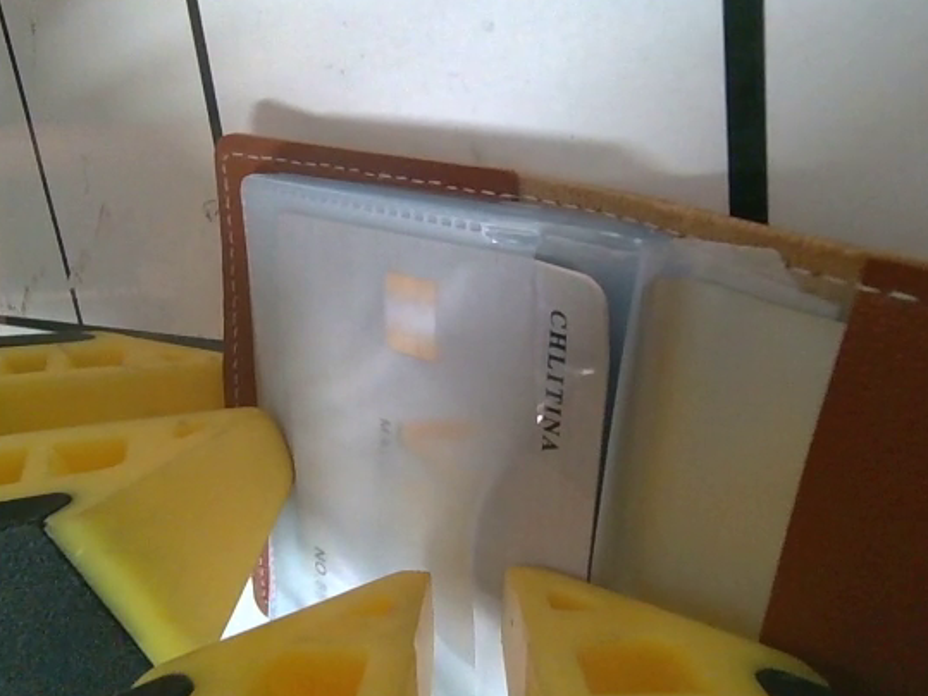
Query: Relative to the gripper, is the holder @ 904,452 on the left?
Result: No.
Query: Compute the displacement from the fingertips to the pale credit card @ 424,400 in the end-effector frame. Measure in inches.
Result: Left: 0.3in, up: 1.0in, forward: 0.5in.
Query: In camera terms, does the TCP go up or down to point at the holder @ 904,452?
Result: Up.
